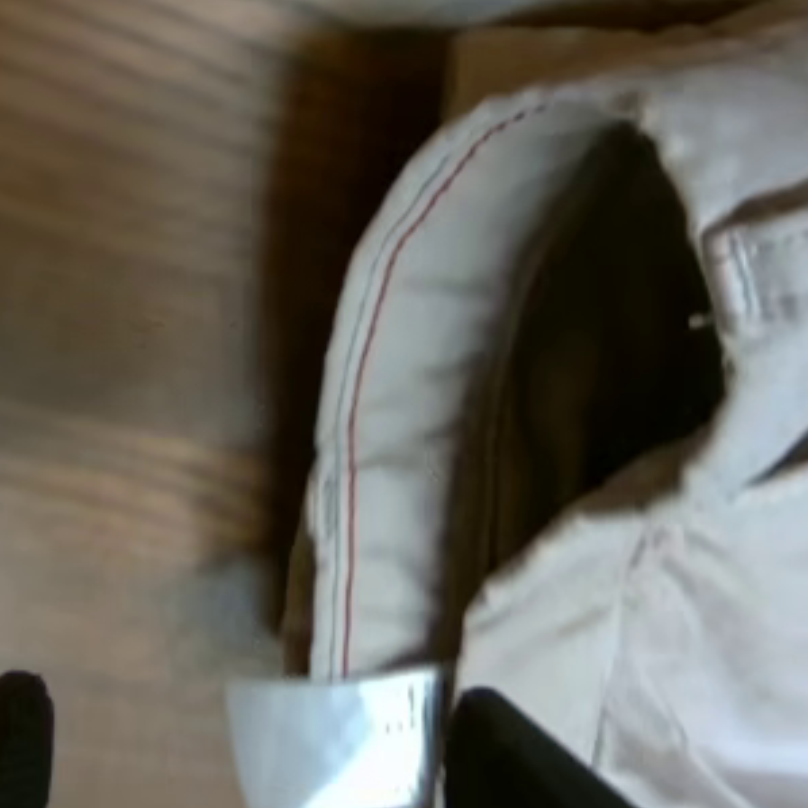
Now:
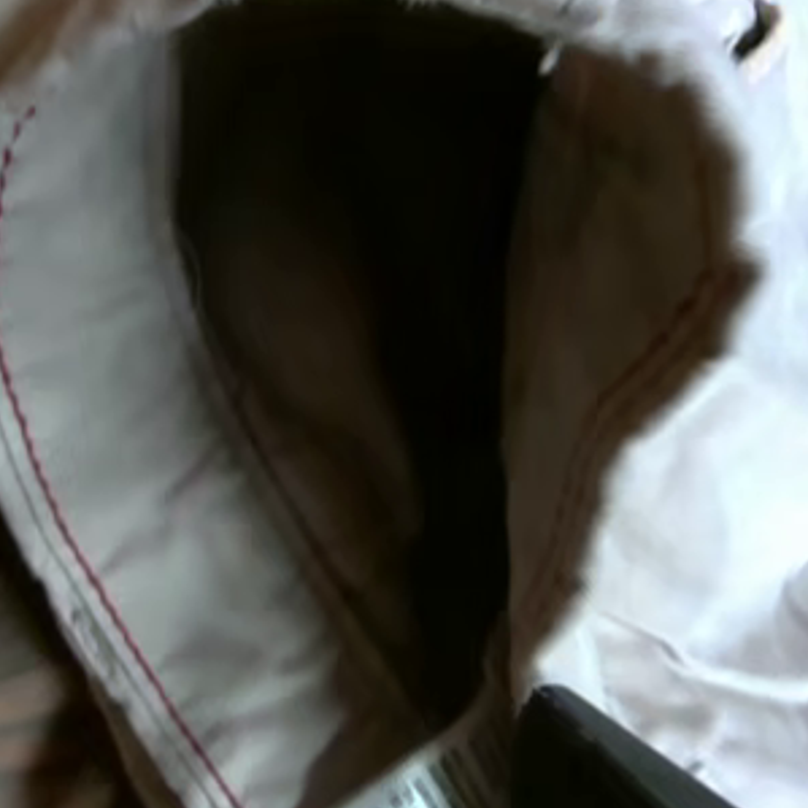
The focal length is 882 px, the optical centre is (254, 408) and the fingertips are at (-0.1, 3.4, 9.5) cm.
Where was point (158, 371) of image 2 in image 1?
[468, 351]
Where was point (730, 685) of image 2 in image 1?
[737, 806]
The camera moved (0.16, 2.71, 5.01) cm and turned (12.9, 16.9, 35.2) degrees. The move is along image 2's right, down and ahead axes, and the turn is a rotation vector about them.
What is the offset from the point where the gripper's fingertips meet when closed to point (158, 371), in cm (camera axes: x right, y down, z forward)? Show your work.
In image 1: (468, 351)
Lens distortion: small
Corrected for the turn = (468, 351) rotated by (-12.9, -16.9, -35.2) degrees = (208, 505)
Parallax in y = 505 - 371 = 134 px
Pixels from centre = 505 - 408 = 97 px
Depth = (focal length · move down - pixels from centre · move ahead) / parallax = (882 · 2.71 - 97 · 5.01) / 134 = (2390.22 - 485.97) / 134 = 1904.25 / 134 = 14.2 cm
Right of the camera = (x - centre x) · depth / focal length = (158 - 254) · 14.2 / 882 = -1.5 cm
Down from the camera = (y - centre y) · depth / focal length = (371 - 408) · 14.2 / 882 = -0.6 cm
From the fingertips = (right, down, depth) - fingertips = (-1.5, -0.6, 14.2) - (-0.1, 3.4, 9.5) = (-1.4, -4.0, 4.7) cm
Would closing now pinch that exact spot? no
